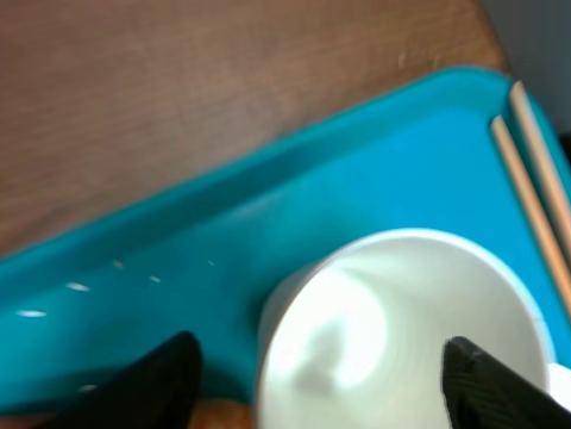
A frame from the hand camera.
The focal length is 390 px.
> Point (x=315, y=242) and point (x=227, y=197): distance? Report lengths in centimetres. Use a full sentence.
Taking depth into account, point (x=315, y=242) and point (x=227, y=197) are 4.4 centimetres apart.
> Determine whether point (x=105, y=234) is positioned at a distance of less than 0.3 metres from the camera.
yes
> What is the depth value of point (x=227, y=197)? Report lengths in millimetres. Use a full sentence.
The distance from the camera to point (x=227, y=197) is 169 millimetres.
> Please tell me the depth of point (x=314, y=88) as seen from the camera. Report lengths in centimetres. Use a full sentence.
Point (x=314, y=88) has a depth from the camera of 18.8 centimetres.
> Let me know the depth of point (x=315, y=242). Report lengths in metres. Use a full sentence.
Seen from the camera, point (x=315, y=242) lies at a depth of 0.178 metres.
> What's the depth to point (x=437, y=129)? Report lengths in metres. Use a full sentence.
The range from the camera to point (x=437, y=129) is 0.193 metres.
